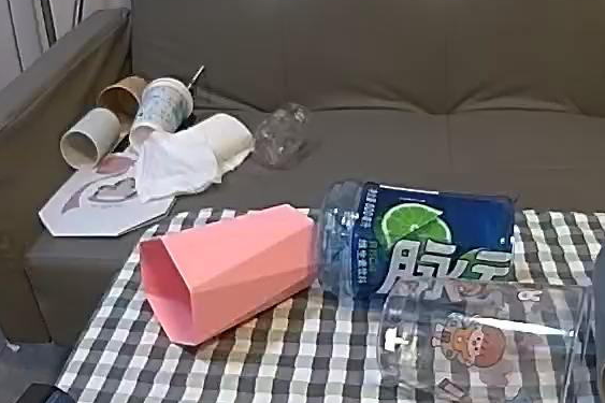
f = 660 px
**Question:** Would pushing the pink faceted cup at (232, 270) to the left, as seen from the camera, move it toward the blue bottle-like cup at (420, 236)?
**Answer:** no

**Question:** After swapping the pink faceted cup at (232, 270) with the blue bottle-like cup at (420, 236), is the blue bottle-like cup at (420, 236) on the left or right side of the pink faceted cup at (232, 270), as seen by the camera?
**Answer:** left

